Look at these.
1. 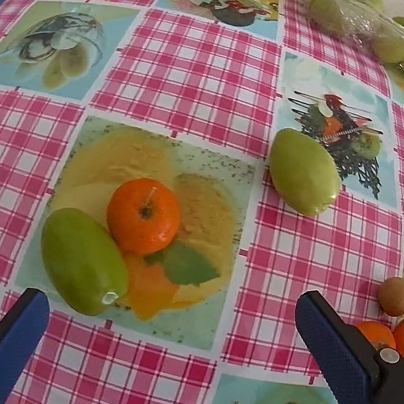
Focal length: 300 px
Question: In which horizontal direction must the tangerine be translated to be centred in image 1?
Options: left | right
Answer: left

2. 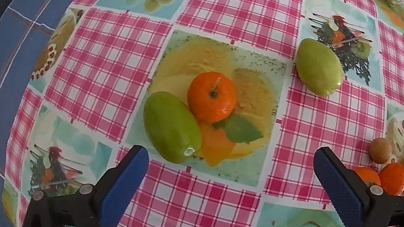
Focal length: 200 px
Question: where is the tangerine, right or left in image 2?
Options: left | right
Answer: right

